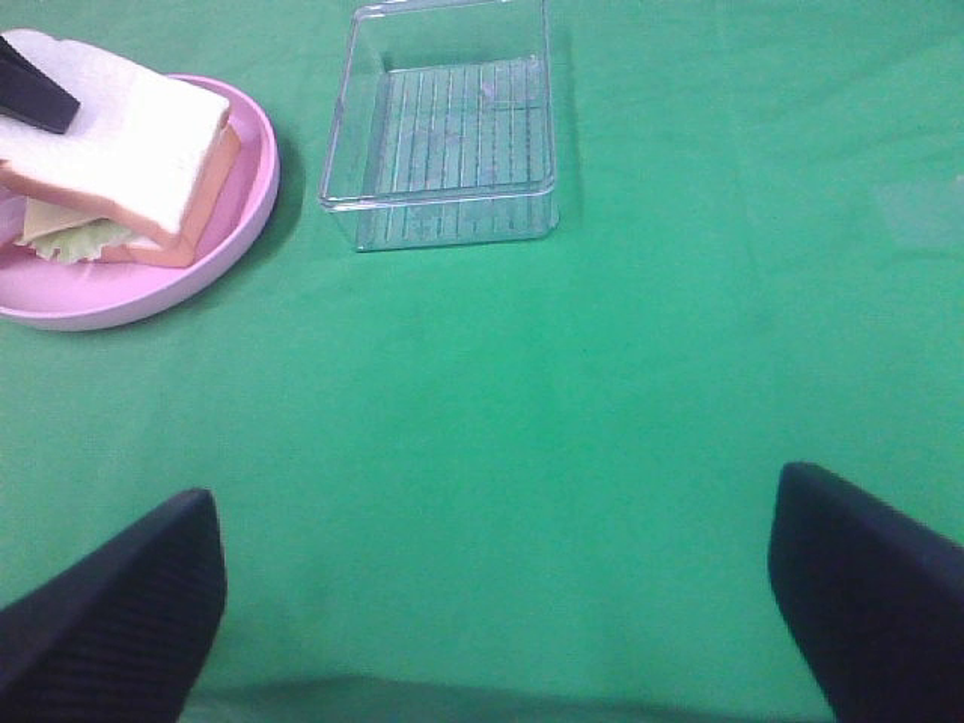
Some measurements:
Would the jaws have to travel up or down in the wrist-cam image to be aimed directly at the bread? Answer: up
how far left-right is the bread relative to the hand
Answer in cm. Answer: left 18.7
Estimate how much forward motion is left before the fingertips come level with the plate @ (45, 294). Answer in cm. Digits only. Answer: 33.0
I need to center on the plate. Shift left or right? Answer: left
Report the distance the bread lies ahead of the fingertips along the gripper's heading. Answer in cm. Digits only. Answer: 35.1
